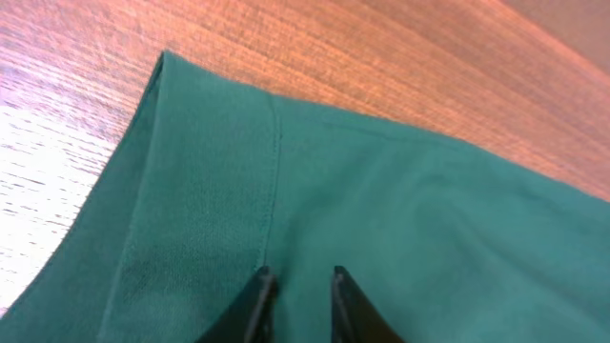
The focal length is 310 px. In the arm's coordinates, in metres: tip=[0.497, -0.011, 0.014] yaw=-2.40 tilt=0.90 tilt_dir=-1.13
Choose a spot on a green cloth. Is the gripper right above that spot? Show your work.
Green cloth: at (254, 179)
Where the gripper would land: (280, 284)
Error right in the picture ~ -0.013 m
Error up in the picture ~ 0.040 m
Picture right, in the arm's axes = (cos(yaw), sin(yaw)) = (cos(-2.40), sin(-2.40)) = (-0.737, -0.675)
Picture up, in the arm's axes = (-sin(yaw), cos(yaw)) = (0.675, -0.737)
Move = error right * picture right + error up * picture up = -0.013 * (-0.737, -0.675) + 0.040 * (0.675, -0.737) = (0.037, -0.021) m
Goal = tip + move = (0.497, -0.011) + (0.037, -0.021) = (0.534, -0.032) m
Distance to move = sqrt(0.037**2 + (-0.021)**2) = 0.043 m
Lined up (within 0.02 m)? 0.043 >= 0.02, so no
